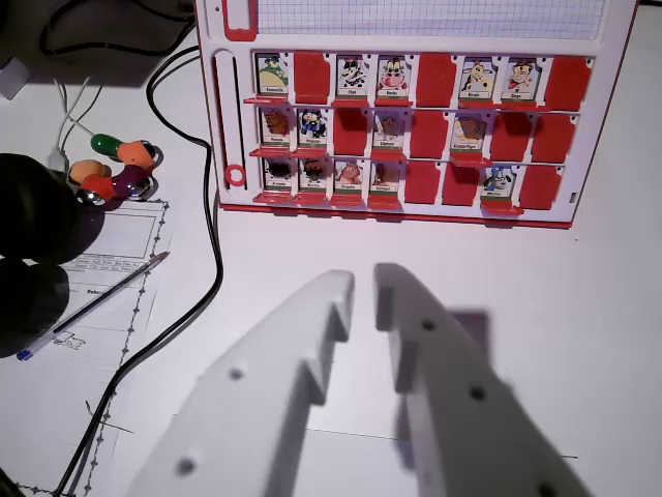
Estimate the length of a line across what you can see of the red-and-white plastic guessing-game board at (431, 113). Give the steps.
True span: about 30.2 cm
Edges: (209, 113), (605, 113)
Apparent span = 605 - 209 = 396 px
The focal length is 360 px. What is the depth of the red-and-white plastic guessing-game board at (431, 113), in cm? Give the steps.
Distance from the camera = focal length * true span / apparent span = 360 * 30.2 / 396 = 27.5 cm
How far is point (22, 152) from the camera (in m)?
0.369
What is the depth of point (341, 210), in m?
0.324
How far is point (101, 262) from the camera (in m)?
0.322
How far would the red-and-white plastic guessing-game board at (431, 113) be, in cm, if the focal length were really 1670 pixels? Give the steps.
Distance from the camera = focal length * true span / apparent span = 1670 * 30.2 / 396 = 127.4 cm
